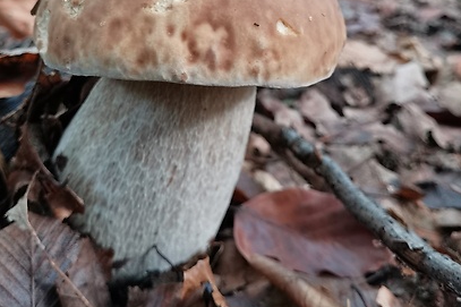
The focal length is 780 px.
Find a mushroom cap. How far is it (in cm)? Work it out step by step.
Pixel: (191, 9)
Edges: (40, 5), (341, 16)
Size in the image = √((341 − 40)² + (16 − 5)²) = 301 px
Physical size ≈ 9.7 cm
Depth = focal length × physical size ÷ size in the image = 780 × 9.7 ÷ 301 = 25.1 cm
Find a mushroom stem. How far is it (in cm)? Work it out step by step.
Pixel: (154, 167)
Edges: (107, 246), (204, 87)
Size in the image = √((204 − 107)² + (246 − 87)²) = 186 px
Physical size ≈ 7.2 cm
Depth = focal length × physical size ÷ size in the image = 780 × 7.2 ÷ 186 = 30.2 cm
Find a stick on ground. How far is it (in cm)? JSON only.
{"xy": [384, 222], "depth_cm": 30.1}
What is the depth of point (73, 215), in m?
0.303
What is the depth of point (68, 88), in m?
0.345
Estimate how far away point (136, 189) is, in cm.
29.7
